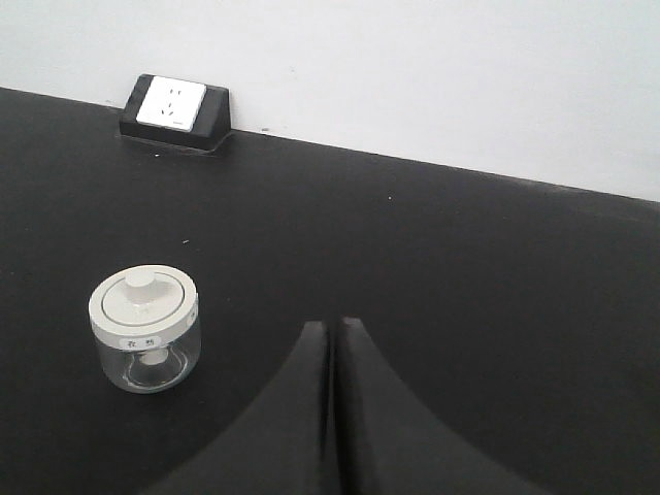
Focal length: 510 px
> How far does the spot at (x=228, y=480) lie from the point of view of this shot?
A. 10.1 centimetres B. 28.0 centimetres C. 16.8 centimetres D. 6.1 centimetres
D
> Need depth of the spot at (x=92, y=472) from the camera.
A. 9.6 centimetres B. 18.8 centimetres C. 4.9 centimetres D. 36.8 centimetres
D
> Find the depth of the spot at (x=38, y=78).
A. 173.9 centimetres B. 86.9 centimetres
B
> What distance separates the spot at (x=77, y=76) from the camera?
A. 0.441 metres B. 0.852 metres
B
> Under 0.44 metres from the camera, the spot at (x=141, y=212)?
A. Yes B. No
B
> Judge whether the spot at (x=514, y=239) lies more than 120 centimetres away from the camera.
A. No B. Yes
A
